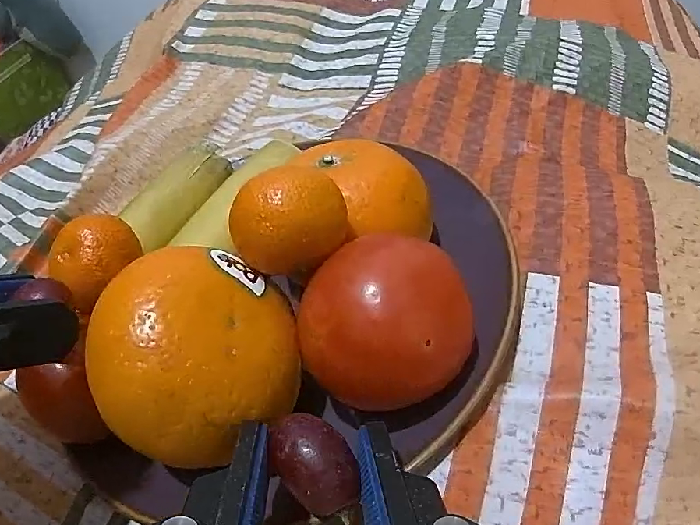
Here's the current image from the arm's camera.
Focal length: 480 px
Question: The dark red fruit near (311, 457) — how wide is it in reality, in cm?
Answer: The real width of the dark red fruit near (311, 457) is roughly 1.9 centimeters.

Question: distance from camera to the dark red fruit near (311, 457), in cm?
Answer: The camera sees the dark red fruit near (311, 457) at a depth of 11.1 centimeters.

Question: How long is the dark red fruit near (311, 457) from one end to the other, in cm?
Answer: Based on the photo, the length of the dark red fruit near (311, 457) is estimated at 2.8 centimeters.

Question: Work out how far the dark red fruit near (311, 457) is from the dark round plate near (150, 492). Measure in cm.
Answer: distance from the dark red fruit near (311, 457) to the dark round plate near (150, 492) is roughly 6.5 centimeters

